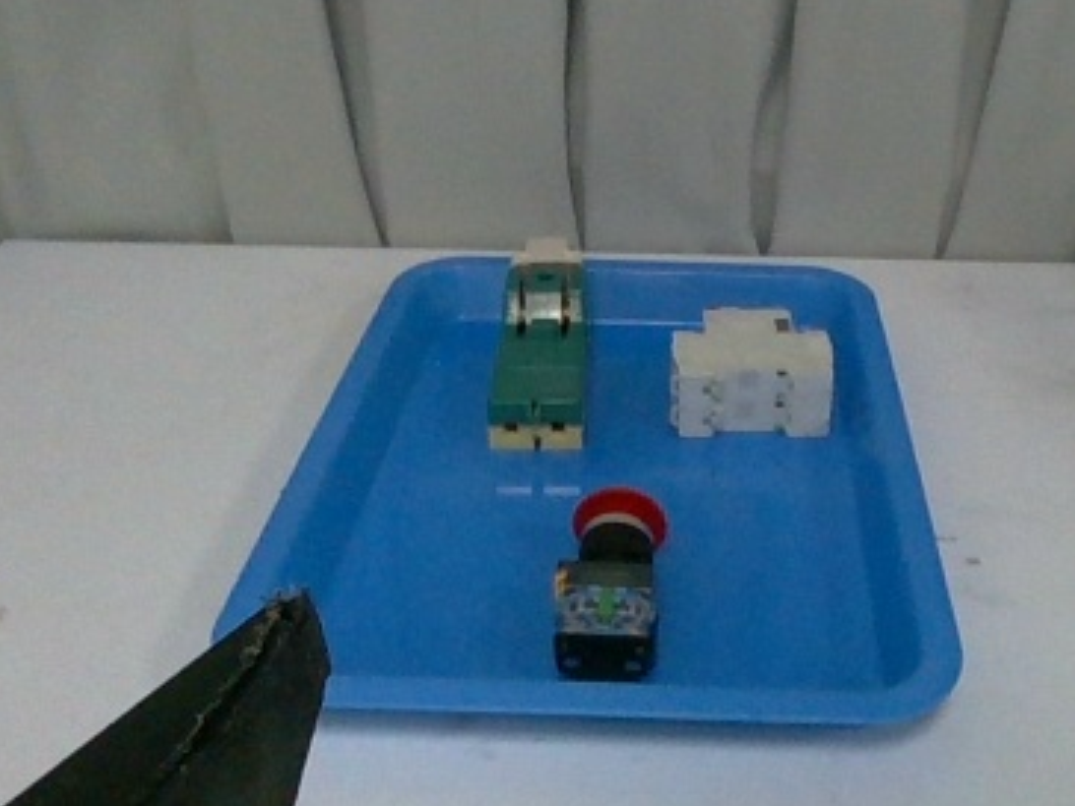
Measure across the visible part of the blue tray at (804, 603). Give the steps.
True size ≈ 26.1 cm
Edge pixels: (292, 480), (923, 498)
Apparent size = √((923 − 292)² + (498 − 480)²) = 631 px
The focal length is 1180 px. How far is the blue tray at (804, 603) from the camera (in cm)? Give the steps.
Depth = focal length × true size / apparent size = 1180 × 26.1 / 631 = 48.8 cm
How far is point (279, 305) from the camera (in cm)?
68.7
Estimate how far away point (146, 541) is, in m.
0.50
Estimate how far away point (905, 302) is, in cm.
70.3
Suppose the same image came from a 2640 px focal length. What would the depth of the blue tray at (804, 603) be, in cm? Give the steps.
Depth = focal length × true size / apparent size = 2640 × 26.1 / 631 = 109.2 cm
